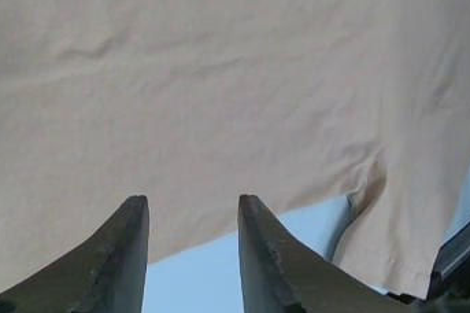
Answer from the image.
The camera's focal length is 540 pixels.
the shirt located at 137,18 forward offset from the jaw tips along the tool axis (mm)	138
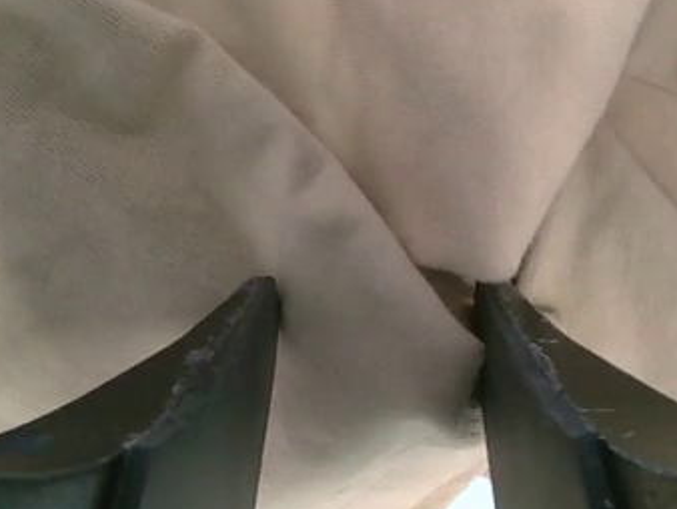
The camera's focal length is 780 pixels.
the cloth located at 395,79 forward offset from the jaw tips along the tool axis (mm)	25
